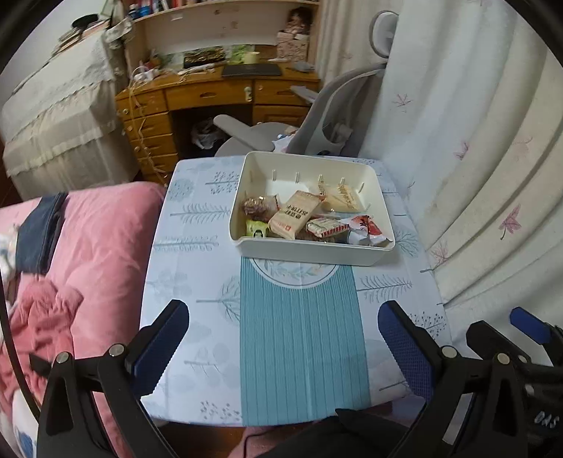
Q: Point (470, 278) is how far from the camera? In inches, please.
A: 12.6
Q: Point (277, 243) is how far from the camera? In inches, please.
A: 14.9
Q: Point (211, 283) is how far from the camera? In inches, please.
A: 16.0
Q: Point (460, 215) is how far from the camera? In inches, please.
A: 13.7
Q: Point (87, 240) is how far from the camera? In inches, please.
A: 22.2
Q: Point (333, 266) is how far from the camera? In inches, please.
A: 17.3
